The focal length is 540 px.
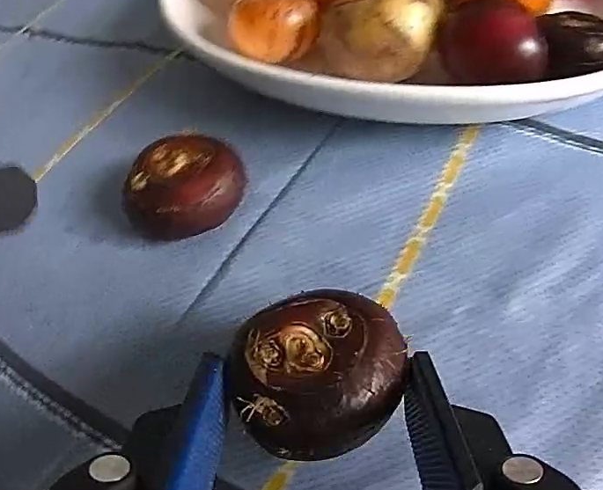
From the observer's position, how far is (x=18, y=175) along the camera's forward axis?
0.13 meters

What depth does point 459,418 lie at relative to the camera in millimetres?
91

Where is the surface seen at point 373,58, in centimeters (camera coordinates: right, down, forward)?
(2.6, -6.7, 18.6)

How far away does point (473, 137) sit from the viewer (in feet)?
0.64

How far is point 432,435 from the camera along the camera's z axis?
9.1cm

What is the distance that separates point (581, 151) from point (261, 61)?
0.434 feet

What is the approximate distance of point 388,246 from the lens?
16.9 centimetres

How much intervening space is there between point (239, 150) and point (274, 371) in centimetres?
11.6

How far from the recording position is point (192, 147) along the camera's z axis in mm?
181

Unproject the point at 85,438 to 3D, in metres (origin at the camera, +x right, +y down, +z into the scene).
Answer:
(-0.062, 0.056, 0.140)

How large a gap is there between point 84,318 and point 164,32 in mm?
184

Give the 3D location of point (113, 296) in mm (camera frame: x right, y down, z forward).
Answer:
(-62, 17, 171)

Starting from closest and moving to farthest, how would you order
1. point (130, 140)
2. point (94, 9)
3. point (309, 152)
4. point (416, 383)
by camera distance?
point (416, 383) → point (309, 152) → point (130, 140) → point (94, 9)

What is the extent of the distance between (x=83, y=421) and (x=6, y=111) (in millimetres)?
197

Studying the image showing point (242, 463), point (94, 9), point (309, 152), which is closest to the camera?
point (242, 463)

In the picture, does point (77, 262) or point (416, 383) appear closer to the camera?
point (416, 383)

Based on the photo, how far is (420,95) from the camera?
15.8 centimetres

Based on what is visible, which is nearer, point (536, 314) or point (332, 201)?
point (536, 314)

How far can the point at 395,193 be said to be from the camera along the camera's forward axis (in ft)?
0.60

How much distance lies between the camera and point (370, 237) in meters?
0.17

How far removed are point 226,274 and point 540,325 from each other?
97mm

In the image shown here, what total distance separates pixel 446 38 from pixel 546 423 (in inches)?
5.31

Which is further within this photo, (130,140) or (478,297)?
(130,140)
